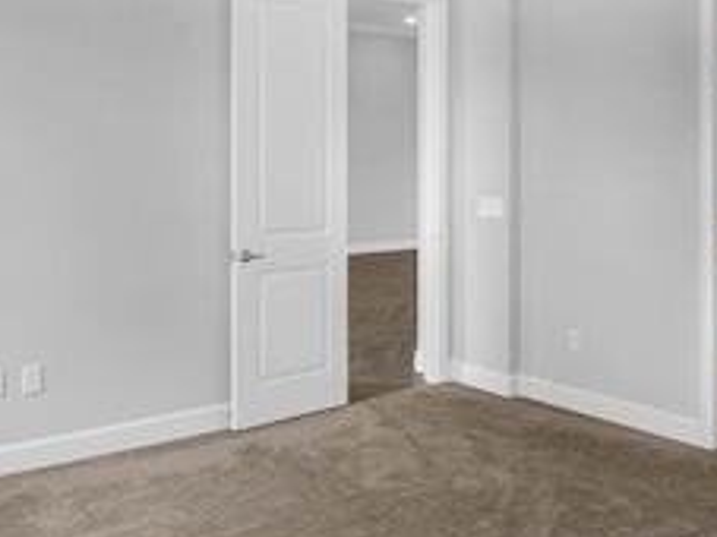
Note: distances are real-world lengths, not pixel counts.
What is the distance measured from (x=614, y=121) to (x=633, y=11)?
58cm

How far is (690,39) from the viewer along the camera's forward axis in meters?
4.42

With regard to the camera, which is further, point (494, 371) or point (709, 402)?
point (494, 371)

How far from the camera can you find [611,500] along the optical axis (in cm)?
394

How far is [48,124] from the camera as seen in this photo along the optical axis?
4.23 meters

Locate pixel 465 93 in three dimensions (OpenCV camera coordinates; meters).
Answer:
(0.66, -1.08, 5.58)

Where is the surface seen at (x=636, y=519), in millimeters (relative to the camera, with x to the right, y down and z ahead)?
(1081, 946, 3751)

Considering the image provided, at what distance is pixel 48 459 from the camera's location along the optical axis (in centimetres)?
443

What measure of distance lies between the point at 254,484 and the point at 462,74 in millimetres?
2731

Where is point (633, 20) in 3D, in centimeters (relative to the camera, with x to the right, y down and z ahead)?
(143, -129, 468)

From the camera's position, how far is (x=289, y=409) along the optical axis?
512 cm

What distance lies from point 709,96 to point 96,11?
2.92m

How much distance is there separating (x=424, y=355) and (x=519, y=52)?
1.97 meters

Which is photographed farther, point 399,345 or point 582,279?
point 399,345

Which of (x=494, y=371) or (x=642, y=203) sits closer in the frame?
(x=642, y=203)

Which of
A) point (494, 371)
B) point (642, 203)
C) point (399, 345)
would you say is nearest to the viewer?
point (642, 203)

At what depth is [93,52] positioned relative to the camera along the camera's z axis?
4.31m

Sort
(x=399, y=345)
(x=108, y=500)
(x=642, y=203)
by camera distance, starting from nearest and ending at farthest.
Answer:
(x=108, y=500) → (x=642, y=203) → (x=399, y=345)

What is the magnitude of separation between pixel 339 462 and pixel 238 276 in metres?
1.06

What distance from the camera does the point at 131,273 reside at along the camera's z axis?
179 inches

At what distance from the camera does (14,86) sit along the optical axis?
4111 millimetres

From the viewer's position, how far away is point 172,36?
178 inches

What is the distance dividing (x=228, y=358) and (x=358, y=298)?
12.8ft
